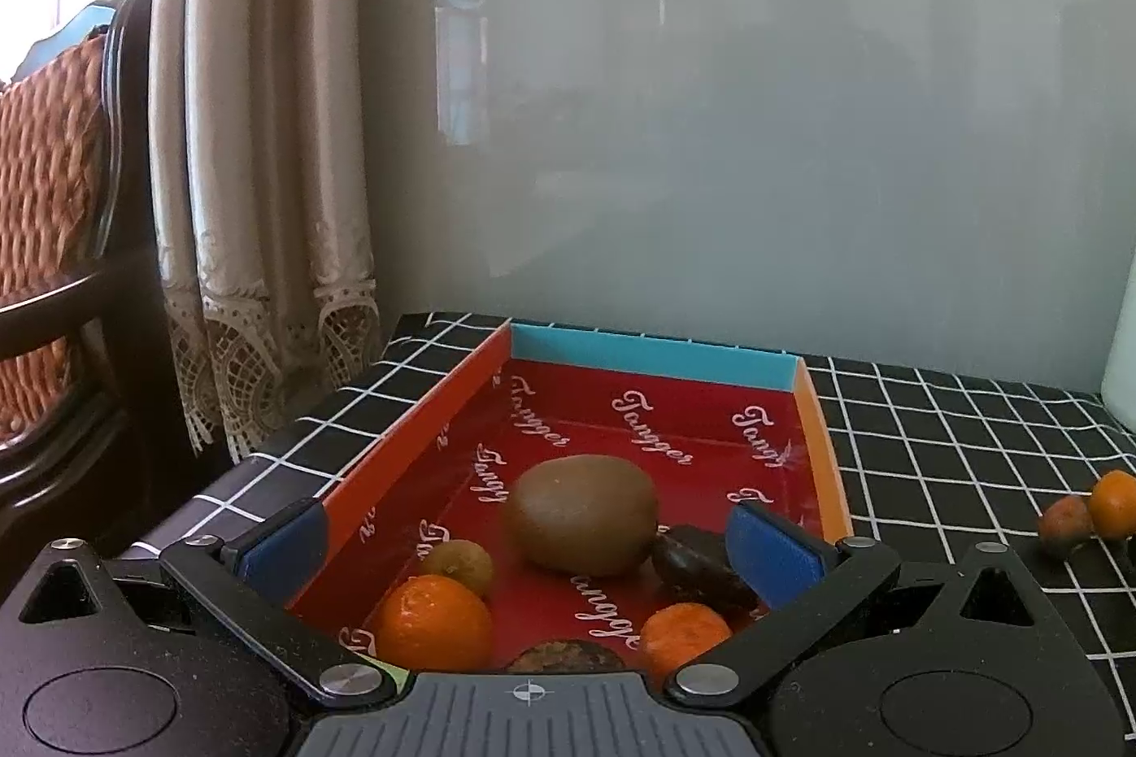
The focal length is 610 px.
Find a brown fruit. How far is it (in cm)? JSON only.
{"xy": [581, 513], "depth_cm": 21.2}
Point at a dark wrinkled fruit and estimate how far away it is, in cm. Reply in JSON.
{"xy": [690, 557], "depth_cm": 19.1}
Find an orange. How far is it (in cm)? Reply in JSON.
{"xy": [433, 623], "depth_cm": 16.5}
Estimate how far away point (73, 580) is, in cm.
7.3
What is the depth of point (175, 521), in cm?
24.8
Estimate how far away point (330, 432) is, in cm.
33.5
